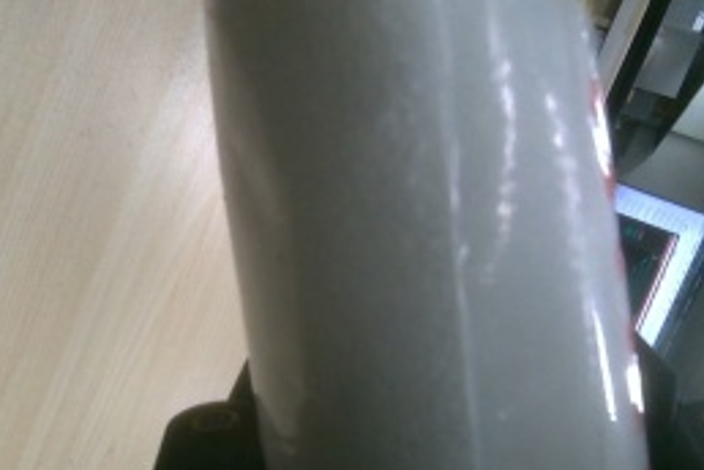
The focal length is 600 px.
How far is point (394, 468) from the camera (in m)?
0.060
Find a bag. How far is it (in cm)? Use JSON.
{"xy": [446, 269], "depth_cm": 6.0}
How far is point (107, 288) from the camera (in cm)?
27.6
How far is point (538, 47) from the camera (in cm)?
6.4
